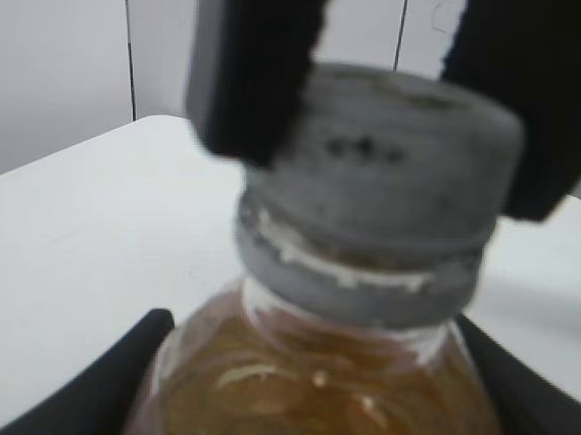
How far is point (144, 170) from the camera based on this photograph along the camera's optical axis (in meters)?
0.51

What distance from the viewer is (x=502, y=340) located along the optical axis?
32.3 centimetres

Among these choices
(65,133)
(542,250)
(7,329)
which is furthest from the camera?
(65,133)

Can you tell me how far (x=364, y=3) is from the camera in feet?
1.78

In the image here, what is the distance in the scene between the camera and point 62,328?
298 mm

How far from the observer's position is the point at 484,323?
336 mm

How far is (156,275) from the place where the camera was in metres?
0.35

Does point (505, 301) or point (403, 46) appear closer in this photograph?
point (505, 301)

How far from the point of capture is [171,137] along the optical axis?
1.964ft

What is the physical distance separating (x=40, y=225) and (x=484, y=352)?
1.245 ft

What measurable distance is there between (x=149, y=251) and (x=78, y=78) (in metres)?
0.35

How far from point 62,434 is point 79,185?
1.404ft

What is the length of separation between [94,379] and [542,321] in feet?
1.08

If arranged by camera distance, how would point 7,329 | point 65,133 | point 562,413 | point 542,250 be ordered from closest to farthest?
point 562,413 → point 7,329 → point 542,250 → point 65,133

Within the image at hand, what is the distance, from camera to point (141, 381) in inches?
3.80

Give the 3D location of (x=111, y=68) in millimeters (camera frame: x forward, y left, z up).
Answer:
(668, 238, 198)

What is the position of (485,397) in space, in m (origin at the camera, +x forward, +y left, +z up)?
(0.090, -0.034, -0.031)

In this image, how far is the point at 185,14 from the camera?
2.073 feet

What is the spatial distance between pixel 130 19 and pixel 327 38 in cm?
27.8

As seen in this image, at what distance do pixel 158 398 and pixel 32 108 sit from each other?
0.58 m

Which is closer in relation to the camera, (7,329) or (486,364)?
(486,364)

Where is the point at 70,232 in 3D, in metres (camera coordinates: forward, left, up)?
(0.392, 0.170, -0.011)

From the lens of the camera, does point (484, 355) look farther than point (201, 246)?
No
